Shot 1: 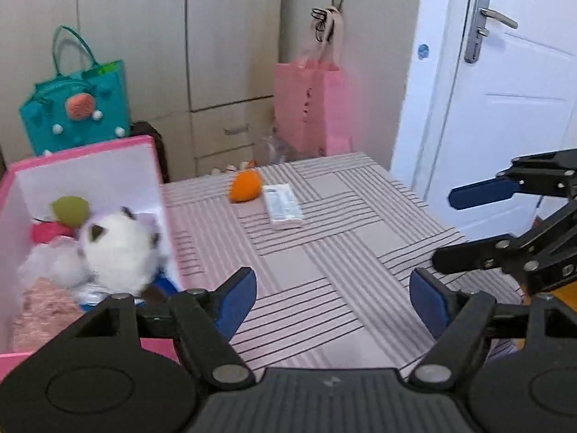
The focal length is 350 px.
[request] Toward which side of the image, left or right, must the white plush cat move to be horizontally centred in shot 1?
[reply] Right
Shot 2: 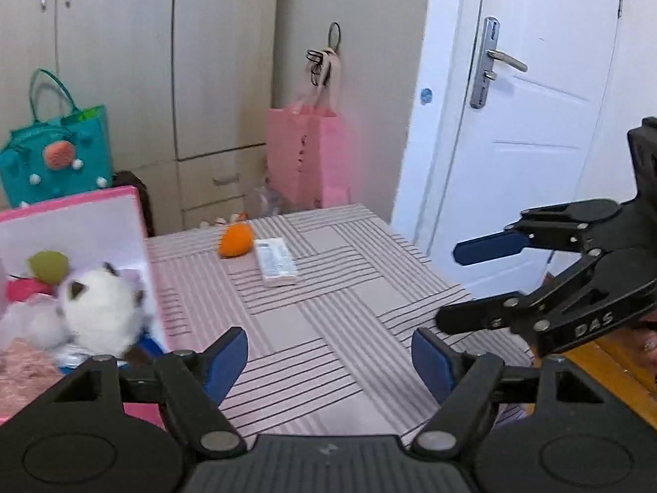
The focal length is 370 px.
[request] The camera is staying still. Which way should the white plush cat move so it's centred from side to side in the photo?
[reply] Right
